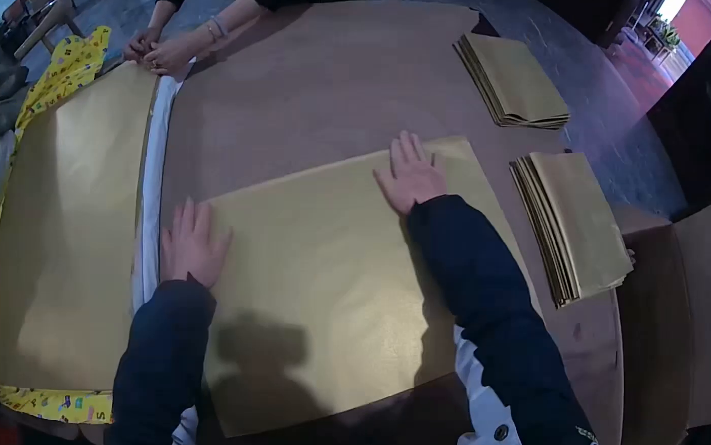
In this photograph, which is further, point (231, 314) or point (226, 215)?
point (226, 215)

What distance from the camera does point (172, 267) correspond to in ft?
1.219

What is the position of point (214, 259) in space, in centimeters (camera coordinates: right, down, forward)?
(-19.2, 4.8, 39.1)

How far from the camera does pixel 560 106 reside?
51.3cm

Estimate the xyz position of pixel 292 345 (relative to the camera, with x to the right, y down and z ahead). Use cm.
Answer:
(-8.1, 15.8, 37.6)

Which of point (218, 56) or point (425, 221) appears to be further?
point (218, 56)

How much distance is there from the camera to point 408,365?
1.228 ft

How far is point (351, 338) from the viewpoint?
0.386 m

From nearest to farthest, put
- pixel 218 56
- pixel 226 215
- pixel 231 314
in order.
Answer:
pixel 231 314
pixel 226 215
pixel 218 56

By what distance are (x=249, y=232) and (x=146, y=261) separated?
16.0 centimetres

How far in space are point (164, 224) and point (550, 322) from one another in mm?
637

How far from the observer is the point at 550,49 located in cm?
168.2

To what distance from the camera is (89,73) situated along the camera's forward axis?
532 millimetres

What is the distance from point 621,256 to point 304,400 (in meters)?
0.588

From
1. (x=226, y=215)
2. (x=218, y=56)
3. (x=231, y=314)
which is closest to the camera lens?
(x=231, y=314)

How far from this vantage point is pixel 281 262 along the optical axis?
1.359 feet

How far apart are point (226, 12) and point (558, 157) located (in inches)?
26.67

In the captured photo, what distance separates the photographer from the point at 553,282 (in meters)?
0.420

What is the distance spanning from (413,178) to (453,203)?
2.86 inches

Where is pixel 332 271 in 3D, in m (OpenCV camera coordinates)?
(-0.031, 0.066, 0.418)

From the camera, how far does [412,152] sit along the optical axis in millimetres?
480

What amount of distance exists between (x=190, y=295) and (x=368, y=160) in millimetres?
328
